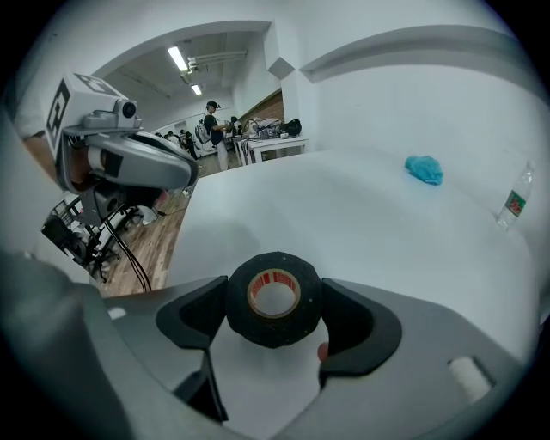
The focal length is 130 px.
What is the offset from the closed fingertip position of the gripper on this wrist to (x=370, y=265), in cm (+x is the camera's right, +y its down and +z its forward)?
(12.5, 0.5, 2.7)

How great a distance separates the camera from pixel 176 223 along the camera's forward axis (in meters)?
1.605

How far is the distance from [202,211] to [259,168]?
10.92 inches

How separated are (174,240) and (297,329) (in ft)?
5.739

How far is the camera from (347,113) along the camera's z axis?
0.819 meters

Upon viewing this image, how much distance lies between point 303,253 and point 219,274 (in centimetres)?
11.2

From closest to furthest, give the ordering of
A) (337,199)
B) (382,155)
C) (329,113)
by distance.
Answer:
(337,199), (382,155), (329,113)

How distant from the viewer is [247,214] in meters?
0.245

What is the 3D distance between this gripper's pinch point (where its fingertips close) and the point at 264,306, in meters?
0.047

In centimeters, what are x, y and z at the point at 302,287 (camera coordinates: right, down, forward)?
(2.1, 5.2, 8.9)

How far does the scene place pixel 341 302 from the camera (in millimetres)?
69

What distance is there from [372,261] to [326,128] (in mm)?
1443

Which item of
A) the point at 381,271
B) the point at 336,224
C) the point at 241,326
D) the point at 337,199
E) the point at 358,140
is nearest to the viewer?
the point at 241,326

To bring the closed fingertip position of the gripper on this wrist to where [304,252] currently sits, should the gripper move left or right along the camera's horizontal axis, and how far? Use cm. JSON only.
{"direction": "right", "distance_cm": 4.6}

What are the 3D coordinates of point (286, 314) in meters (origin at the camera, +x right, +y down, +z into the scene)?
(0.008, 0.067, 0.077)

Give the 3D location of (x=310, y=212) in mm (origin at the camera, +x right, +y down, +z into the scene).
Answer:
(64, -9, 227)

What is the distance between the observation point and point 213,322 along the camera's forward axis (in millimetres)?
78

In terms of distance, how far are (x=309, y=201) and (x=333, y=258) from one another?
0.134 meters

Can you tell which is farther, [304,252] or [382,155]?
[382,155]

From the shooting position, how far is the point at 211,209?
10.85 inches

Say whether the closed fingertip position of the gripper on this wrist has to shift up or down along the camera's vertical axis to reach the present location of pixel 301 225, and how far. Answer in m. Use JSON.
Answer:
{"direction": "up", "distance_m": 0.041}

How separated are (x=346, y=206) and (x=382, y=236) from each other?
0.285ft

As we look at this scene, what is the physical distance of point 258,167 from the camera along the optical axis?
48.2 centimetres

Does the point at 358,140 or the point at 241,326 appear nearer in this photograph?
the point at 241,326

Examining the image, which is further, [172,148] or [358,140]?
[358,140]

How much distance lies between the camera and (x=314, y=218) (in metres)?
0.214

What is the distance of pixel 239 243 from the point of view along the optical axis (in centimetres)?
18.9
